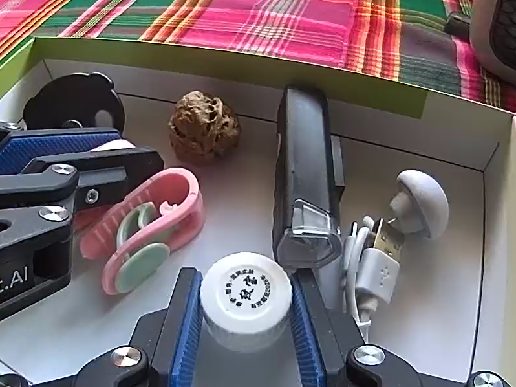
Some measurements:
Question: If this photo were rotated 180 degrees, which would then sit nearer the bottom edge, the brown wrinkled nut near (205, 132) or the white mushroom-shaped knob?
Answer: the brown wrinkled nut

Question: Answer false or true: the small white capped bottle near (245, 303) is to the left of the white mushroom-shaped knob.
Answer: true

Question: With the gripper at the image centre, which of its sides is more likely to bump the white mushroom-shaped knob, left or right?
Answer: right

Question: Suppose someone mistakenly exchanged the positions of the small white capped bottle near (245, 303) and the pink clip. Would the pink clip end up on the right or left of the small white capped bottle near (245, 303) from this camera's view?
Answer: right

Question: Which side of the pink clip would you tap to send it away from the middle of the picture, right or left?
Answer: right

